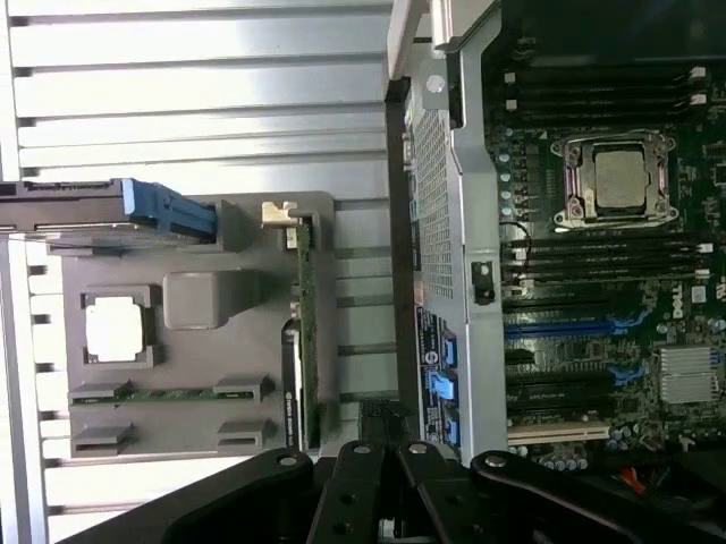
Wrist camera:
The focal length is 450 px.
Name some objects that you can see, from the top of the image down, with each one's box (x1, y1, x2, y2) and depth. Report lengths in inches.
- green computer motherboard: [488, 67, 726, 470]; 13.9 in
- green expansion card: [296, 222, 320, 451]; 11.8 in
- silver heatsink: [660, 346, 718, 405]; 13.8 in

